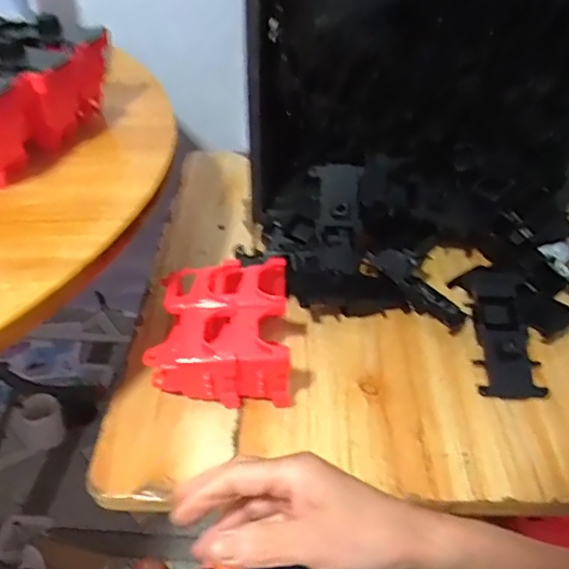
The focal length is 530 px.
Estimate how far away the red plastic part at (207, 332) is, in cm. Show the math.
Edges: (230, 259), (229, 408)
Real size ≈ 16.0 cm
Size in pixels = √((230 − 229)² + (408 − 259)²) = 149 px
Distance = focal length × real size ÷ size in pixels = 530 × 16.0 ÷ 149 = 56.9 cm
